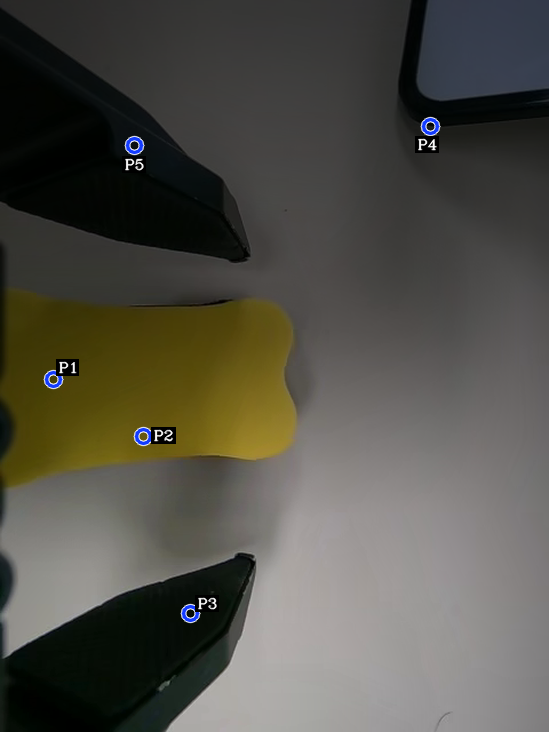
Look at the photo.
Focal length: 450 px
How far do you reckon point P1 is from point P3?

Point P3 lies at a distance from point P1 of about 50 mm.

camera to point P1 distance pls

Point P1 is at a depth of 84 mm.

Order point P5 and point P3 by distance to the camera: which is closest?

Measured from the camera, the closer of point P5 and point P3 is point P5.

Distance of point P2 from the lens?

The z-distance from the camera to point P2 is 91 mm.

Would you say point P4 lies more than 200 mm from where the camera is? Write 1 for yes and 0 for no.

0

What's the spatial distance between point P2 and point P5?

The distance of point P2 from point P5 is about 55 mm.

